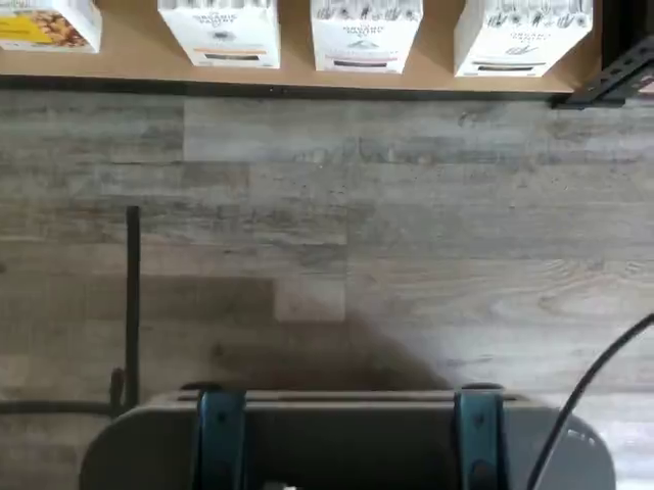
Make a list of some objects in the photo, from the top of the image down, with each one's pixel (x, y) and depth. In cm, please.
yellow and white box: [212, 33]; 74.0 cm
white tea box: [361, 36]; 71.9 cm
white tea box: [494, 38]; 70.7 cm

